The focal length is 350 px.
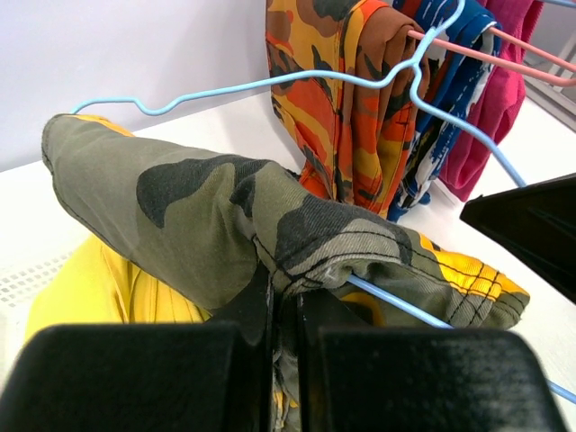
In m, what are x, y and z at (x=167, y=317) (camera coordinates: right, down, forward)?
(-0.119, 0.095, 0.337)

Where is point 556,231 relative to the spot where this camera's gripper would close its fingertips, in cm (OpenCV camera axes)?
(12.8, -1.2, 1.5)

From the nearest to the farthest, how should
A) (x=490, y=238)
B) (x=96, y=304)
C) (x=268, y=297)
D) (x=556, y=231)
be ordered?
(x=268, y=297) → (x=556, y=231) → (x=490, y=238) → (x=96, y=304)

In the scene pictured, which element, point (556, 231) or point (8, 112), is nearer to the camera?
point (556, 231)

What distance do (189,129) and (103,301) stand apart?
0.415m

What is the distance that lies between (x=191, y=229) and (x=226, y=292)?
0.031 meters

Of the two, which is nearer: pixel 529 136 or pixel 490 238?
pixel 490 238

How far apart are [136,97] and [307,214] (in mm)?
647

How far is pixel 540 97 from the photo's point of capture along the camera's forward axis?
639 millimetres

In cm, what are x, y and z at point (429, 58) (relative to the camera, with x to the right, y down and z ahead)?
(13.4, -15.5, 33.7)

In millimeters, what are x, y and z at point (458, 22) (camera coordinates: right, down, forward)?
(144, -169, 300)

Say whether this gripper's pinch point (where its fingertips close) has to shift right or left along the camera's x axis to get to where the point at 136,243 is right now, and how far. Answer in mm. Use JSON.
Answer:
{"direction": "left", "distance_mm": 78}

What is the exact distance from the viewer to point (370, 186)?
40.7cm

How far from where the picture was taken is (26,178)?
2.076ft

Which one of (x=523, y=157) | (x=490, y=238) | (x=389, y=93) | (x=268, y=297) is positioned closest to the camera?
(x=268, y=297)

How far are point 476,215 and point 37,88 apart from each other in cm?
67.2

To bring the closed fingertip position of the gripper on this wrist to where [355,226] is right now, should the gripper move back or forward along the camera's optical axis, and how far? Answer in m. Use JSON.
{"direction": "back", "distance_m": 0.046}

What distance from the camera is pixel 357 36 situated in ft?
0.981

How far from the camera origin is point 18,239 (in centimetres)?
55.9

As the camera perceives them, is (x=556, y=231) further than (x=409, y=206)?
No

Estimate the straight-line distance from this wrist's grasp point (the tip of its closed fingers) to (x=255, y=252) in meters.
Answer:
0.022

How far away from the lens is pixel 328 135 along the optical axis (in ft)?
1.389

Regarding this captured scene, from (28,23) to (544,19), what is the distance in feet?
3.037

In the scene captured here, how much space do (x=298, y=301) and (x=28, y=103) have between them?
2.268ft

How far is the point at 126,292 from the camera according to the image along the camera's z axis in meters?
0.336

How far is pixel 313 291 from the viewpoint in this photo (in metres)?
0.100

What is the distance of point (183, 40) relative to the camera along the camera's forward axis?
0.598 m
